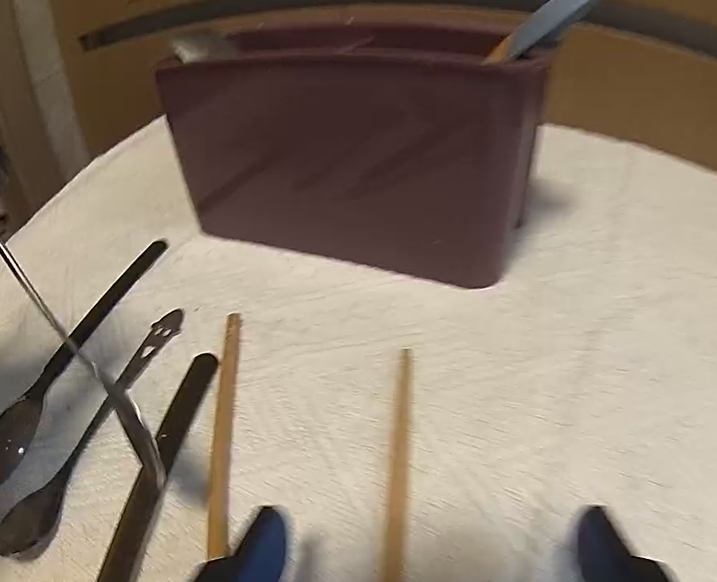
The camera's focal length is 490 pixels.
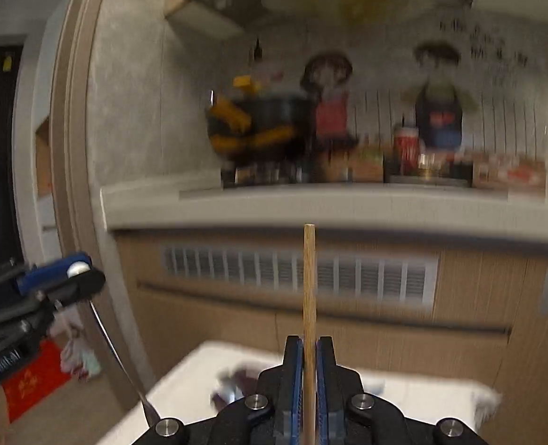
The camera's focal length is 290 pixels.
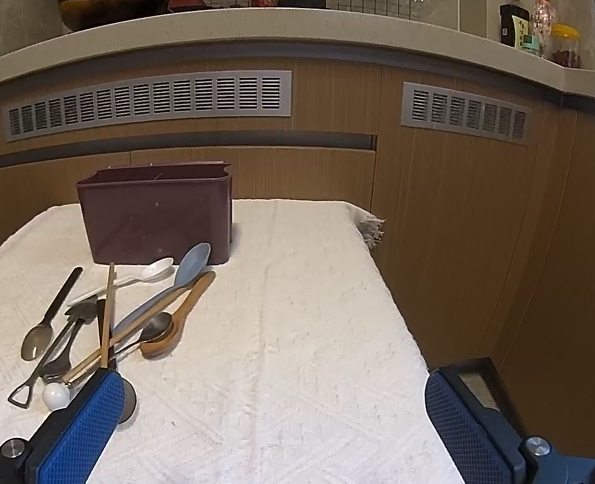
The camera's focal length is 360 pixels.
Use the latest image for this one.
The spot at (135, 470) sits 0.174 m from the camera.
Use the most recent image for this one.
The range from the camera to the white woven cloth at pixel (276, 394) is 0.246 m.
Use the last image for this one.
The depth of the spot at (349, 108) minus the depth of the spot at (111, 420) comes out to 0.490 m.
